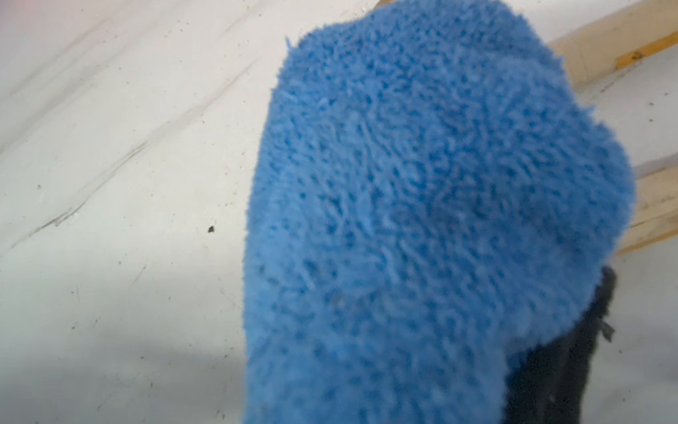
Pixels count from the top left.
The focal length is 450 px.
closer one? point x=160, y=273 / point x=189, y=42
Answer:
Point x=160, y=273.
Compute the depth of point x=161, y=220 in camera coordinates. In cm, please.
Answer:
About 30.7 cm.
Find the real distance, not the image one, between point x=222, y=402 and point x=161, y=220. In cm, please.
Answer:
About 12.0 cm.
